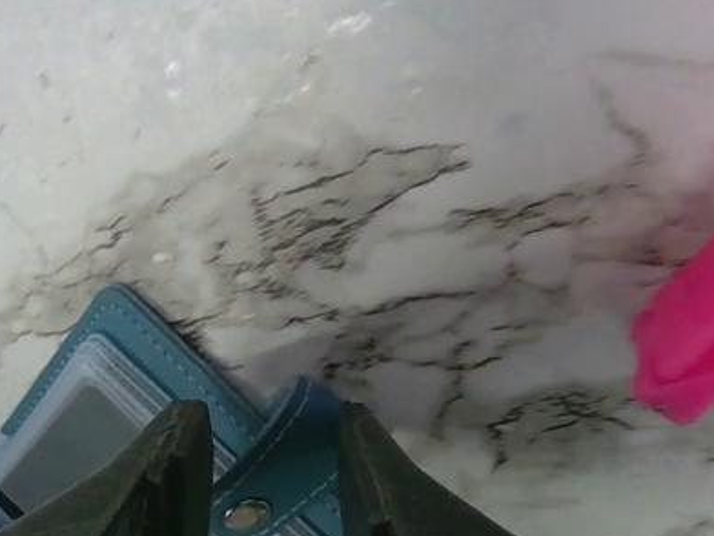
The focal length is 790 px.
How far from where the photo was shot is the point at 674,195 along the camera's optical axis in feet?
0.397

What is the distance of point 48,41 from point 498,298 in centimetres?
9.3

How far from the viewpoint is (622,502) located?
14.3 cm

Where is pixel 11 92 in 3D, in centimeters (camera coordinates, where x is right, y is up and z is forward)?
(-6.6, 3.4, 14.9)

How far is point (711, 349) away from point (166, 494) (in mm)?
72

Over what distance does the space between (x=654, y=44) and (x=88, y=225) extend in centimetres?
10.6

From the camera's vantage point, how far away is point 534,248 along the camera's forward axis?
13.0 centimetres

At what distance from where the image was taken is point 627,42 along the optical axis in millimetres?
115

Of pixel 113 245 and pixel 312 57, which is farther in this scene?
pixel 113 245

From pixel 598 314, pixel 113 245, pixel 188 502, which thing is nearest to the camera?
pixel 188 502

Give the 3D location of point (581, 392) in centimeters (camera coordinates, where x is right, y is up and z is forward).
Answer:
(3.8, -2.2, 13.8)

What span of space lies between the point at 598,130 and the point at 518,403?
1.96 inches

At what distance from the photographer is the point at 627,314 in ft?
0.426

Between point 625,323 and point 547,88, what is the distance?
0.131ft

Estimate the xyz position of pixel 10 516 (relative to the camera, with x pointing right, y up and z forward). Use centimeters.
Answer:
(-8.8, -6.3, 19.1)

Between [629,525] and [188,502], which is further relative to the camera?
[629,525]

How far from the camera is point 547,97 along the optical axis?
121 millimetres

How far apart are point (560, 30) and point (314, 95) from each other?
0.128 ft

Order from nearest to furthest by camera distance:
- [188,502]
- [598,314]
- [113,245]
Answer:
[188,502] → [598,314] → [113,245]

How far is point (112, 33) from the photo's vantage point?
0.138 metres

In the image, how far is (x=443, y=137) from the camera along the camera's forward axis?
12.8 cm

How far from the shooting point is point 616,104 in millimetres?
119

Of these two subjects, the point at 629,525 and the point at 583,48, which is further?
the point at 629,525
